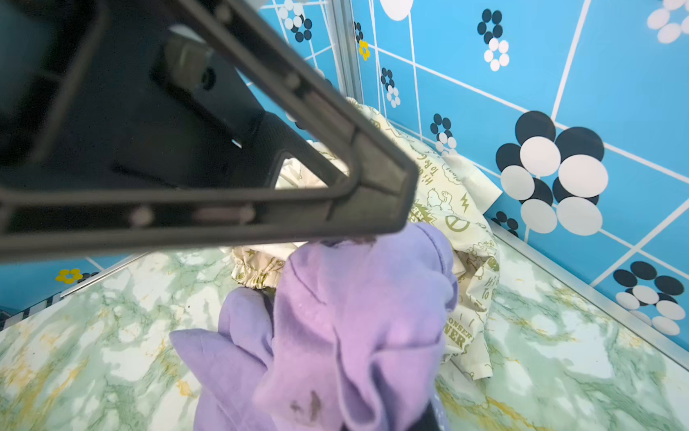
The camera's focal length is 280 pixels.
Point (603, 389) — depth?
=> The depth is 10.5 in.
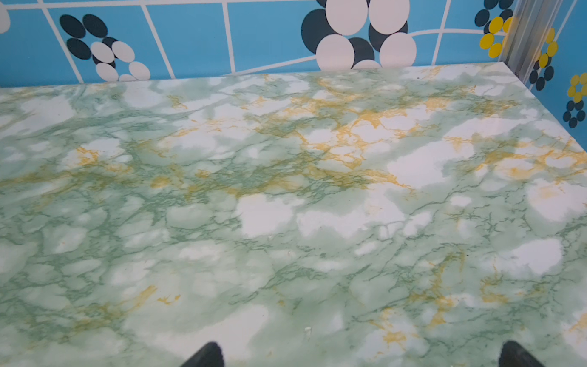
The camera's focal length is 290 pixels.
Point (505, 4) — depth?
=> The depth is 13.3 in.
